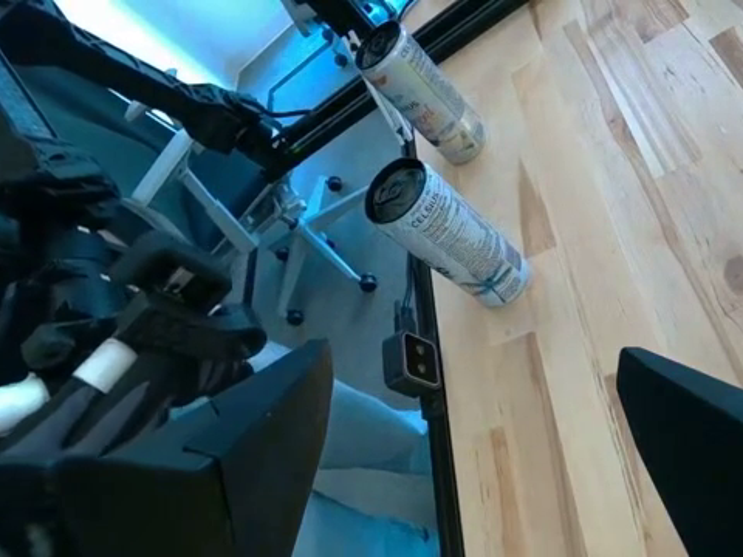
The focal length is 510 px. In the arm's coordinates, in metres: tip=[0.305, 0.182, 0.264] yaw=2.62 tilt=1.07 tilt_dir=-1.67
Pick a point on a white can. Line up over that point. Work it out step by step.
White can: pixel (418, 209)
Going straight down, the gripper lands at: (739, 511)
Error right in the picture: about -0.116 m
Error up in the picture: about 0.182 m
Picture right, in the arm's axes = (cos(yaw), sin(yaw)) = (cos(2.62), sin(2.62)) = (-0.867, 0.498)
Picture up, in the arm's axes = (-sin(yaw), cos(yaw)) = (-0.498, -0.867)
Move = error right * picture right + error up * picture up = -0.116 * (-0.867, 0.498) + 0.182 * (-0.498, -0.867) = (0.010, -0.216) m
Target = tip + move = (0.305, 0.182) + (0.010, -0.216) = (0.315, -0.034) m
Distance to move = sqrt(0.010^2 + (-0.216)^2) = 0.216 m
Already lined up (within 0.02 m)? 0.216 >= 0.02, so no
